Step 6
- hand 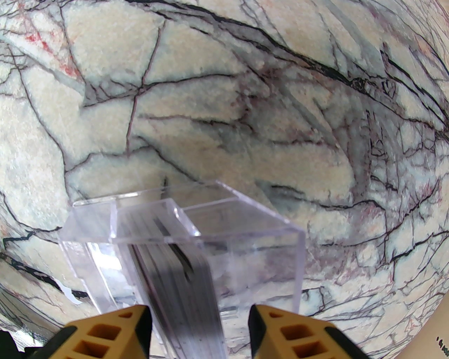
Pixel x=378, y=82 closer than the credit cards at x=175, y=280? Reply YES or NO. NO
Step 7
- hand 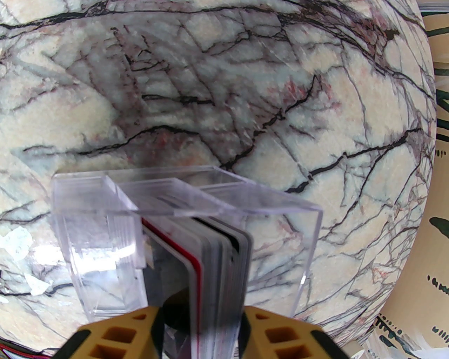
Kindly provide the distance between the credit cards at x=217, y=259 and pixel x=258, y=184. 77 mm
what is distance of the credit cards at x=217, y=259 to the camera 71 mm
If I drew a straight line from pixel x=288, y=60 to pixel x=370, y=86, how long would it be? 94 mm
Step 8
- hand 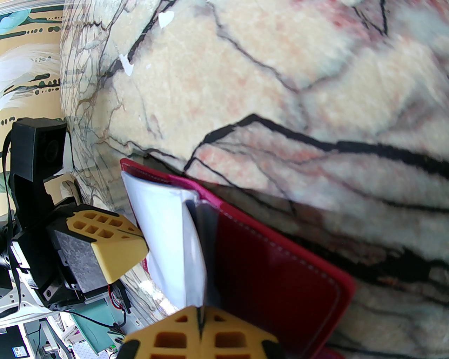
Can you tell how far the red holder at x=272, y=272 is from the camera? 79 mm
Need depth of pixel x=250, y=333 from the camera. 63 mm
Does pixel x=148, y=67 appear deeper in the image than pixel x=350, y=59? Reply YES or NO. YES
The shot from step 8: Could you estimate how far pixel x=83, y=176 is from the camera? 362 mm
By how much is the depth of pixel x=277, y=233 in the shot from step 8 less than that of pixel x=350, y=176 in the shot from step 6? 50 mm
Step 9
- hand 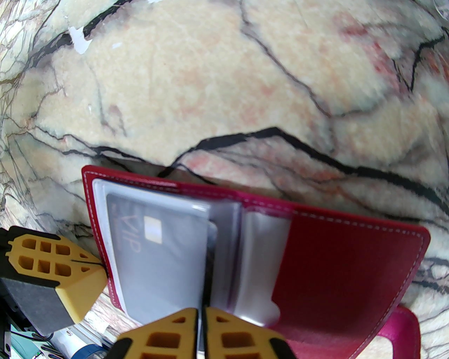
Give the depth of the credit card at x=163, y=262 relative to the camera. 95 mm
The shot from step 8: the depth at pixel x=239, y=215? 90 mm
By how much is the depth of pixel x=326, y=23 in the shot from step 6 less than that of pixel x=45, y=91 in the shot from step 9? 20 mm
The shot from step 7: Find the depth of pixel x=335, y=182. 161 mm
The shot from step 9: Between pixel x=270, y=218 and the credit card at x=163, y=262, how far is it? 48 mm
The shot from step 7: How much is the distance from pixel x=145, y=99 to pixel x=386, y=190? 239 mm
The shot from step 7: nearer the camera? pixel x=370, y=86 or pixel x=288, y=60 pixel x=288, y=60
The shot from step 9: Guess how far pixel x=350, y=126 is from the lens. 62 mm
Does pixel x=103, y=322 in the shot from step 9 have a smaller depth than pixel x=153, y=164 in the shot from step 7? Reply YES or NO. NO
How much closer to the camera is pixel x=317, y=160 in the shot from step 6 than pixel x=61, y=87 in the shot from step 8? 344 mm
